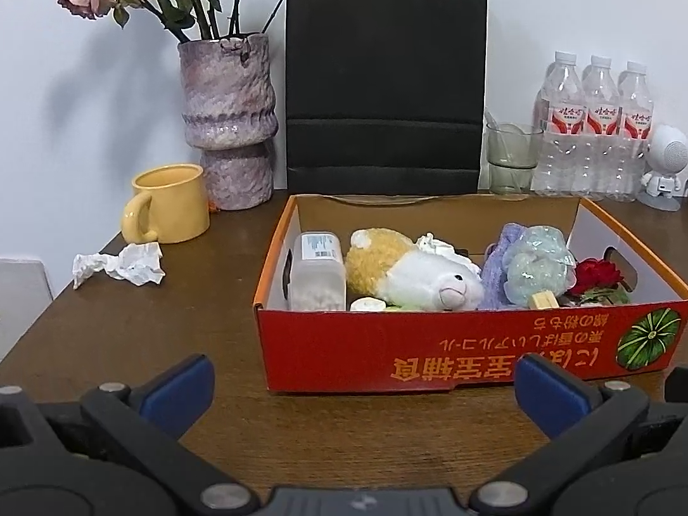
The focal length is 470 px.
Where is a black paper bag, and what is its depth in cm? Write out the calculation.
Position in the image: (383, 80)
Endpoints: (283, 76), (485, 82)
Apparent size = √((485 − 283)² + (82 − 76)²) = 202 px
Physical size ≈ 25.3 cm
Distance from the camera = focal length × physical size ÷ apparent size = 470 × 25.3 ÷ 202 = 58.9 cm
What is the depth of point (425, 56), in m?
0.551
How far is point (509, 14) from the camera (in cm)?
62.1
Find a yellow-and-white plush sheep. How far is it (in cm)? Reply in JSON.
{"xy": [408, 270], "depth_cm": 37.6}
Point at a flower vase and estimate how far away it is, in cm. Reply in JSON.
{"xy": [229, 121], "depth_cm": 58.2}
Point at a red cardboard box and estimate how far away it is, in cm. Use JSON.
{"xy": [469, 353], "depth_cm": 30.4}
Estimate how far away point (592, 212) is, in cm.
47.3
